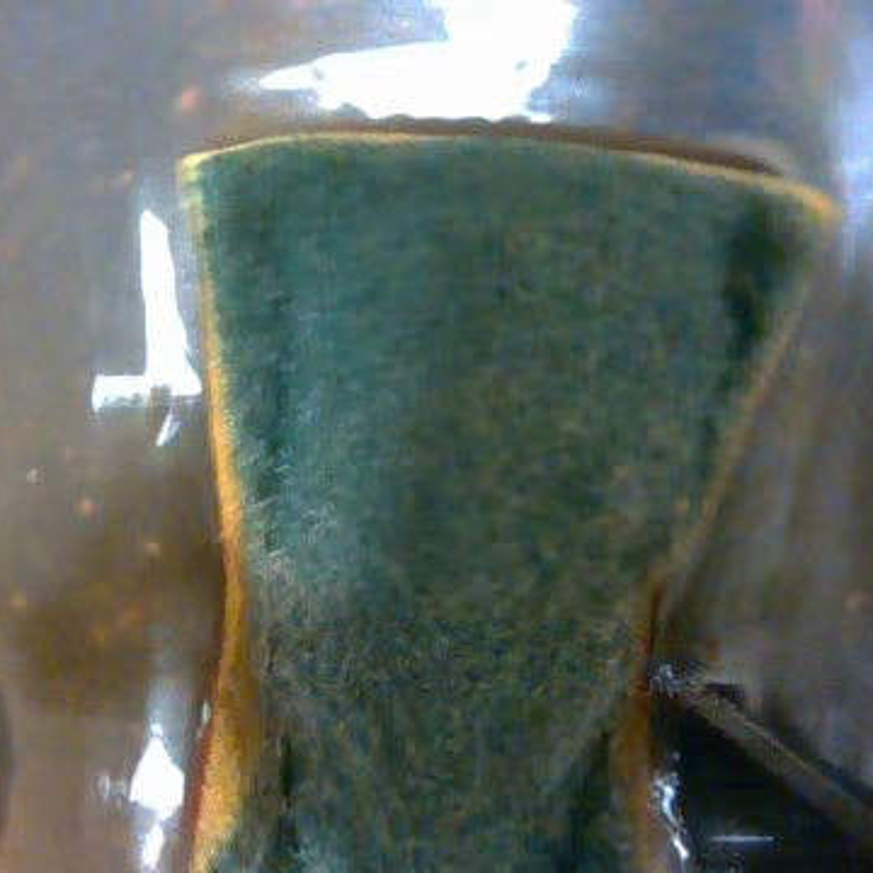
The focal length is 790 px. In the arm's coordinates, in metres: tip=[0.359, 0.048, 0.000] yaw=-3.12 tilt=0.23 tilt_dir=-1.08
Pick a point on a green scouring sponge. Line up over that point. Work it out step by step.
Green scouring sponge: pixel (483, 437)
Where the gripper would land: (333, 699)
Gap right in the image ~ 0.017 m
Gap up in the image ~ 0.036 m
Image right, in the arm's axes = (cos(yaw), sin(yaw)) = (cos(-3.12), sin(-3.12)) = (-1.000, -0.022)
Image up, in the arm's axes = (-sin(yaw), cos(yaw)) = (0.022, -1.000)
Move = gap right * image right + gap up * image up = 0.017 * (-1.000, -0.022) + 0.036 * (0.022, -1.000) = (-0.016, -0.036) m
New position = tip + move = (0.359, 0.048) + (-0.016, -0.036) = (0.343, 0.012) m
Distance to move = sqrt((-0.016)**2 + (-0.036)**2) = 0.039 m
Already lined up (within 0.02 m)? 0.039 >= 0.02, so no
